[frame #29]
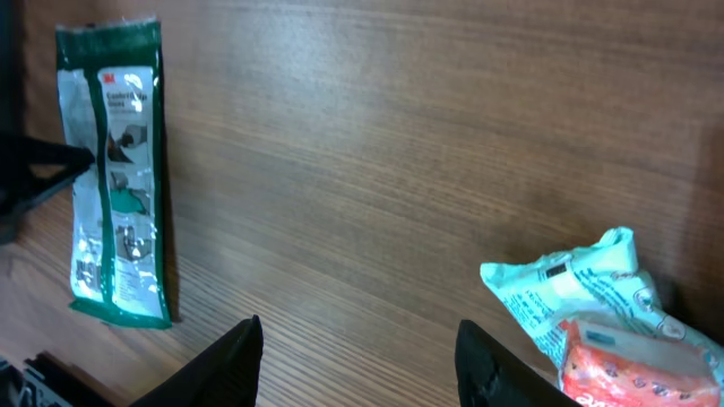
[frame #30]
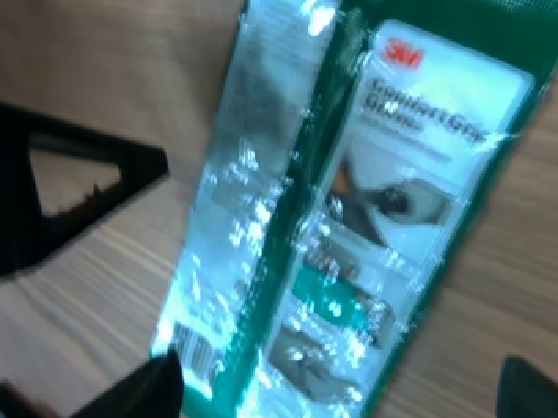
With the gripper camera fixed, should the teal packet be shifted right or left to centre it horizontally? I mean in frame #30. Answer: left
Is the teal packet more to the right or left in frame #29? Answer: left
